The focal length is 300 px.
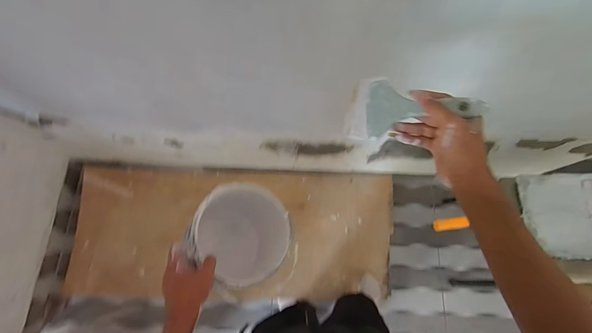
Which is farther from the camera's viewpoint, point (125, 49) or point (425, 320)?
point (425, 320)

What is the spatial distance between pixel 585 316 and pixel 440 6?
2.015ft

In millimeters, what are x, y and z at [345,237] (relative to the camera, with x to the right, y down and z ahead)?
(260, 372, 1544)

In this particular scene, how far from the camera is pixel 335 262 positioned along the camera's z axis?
1.515 meters

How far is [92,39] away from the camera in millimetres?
1037

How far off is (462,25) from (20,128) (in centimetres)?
165.0

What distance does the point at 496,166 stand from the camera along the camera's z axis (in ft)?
4.118

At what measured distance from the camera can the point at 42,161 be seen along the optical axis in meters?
1.358

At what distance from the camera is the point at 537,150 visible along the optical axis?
46.12 inches

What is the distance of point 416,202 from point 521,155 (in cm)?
54.5

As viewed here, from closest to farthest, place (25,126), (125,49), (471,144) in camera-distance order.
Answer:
(471,144), (125,49), (25,126)

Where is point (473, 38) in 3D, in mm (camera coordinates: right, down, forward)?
(387, -281, 646)

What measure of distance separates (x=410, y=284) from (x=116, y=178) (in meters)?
1.644

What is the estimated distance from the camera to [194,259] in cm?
49.8

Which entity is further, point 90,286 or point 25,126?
point 90,286

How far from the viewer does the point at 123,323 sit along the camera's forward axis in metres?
1.540

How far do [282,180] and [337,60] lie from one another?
870 mm

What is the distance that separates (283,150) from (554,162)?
1160 millimetres

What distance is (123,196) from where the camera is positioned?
1.572 metres

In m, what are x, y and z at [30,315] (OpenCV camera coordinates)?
(-1.210, 0.678, 1.347)

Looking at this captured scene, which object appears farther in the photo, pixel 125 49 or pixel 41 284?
pixel 41 284

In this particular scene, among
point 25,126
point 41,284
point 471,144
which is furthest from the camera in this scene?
point 41,284

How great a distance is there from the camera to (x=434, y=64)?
2.379ft
